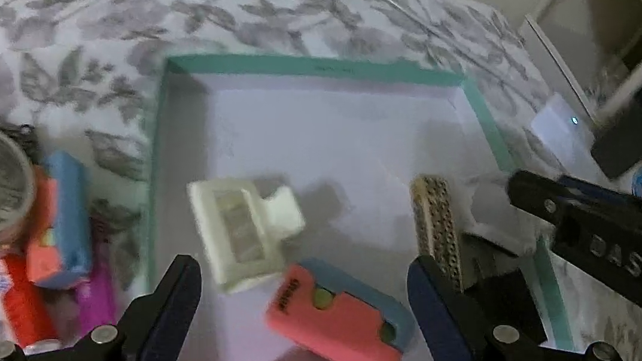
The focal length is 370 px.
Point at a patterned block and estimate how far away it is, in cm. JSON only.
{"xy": [435, 228], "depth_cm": 20.4}
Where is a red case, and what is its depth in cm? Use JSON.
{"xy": [340, 318], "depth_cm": 16.0}
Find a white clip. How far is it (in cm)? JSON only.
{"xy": [241, 231], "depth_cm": 16.7}
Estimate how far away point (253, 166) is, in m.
0.22
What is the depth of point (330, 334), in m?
0.15
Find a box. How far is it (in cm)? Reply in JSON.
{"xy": [316, 67], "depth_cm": 24.4}
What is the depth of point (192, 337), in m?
0.16
